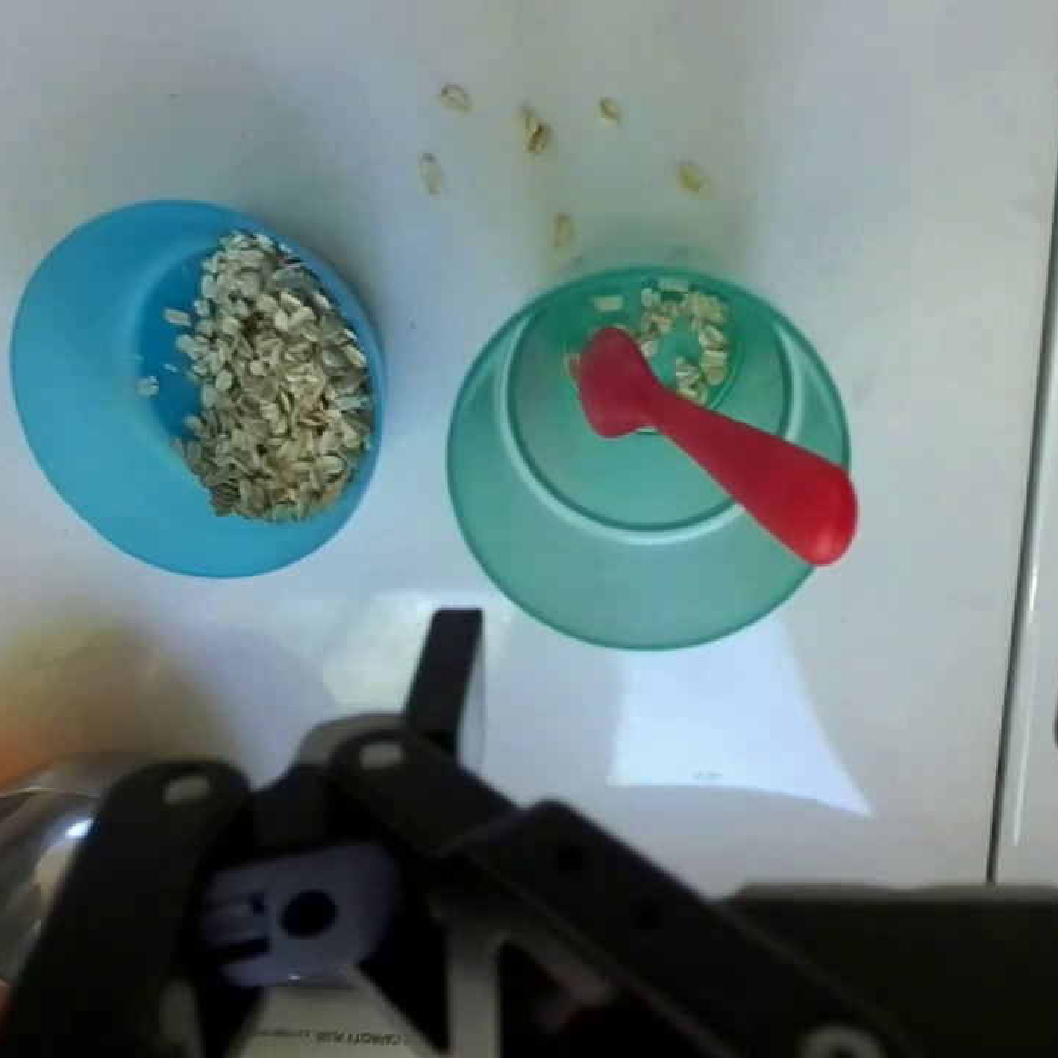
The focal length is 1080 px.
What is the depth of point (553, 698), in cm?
42.3
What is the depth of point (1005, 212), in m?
0.341
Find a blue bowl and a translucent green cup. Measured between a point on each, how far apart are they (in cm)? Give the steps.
Blue bowl: pixel (118, 274), depth ≈ 35.6 cm
Translucent green cup: pixel (613, 541), depth ≈ 38.4 cm
Difference in the image plane ≈ 18.7 cm
Depth difference = 38.4 - 35.6 = 2.8 cm
Straight-line distance = √(difference in the image plane² + depth difference²) = √(18.7² + 2.8²) = 18.9 cm
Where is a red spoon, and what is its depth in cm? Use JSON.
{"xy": [783, 482], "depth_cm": 22.9}
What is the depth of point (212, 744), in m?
0.442
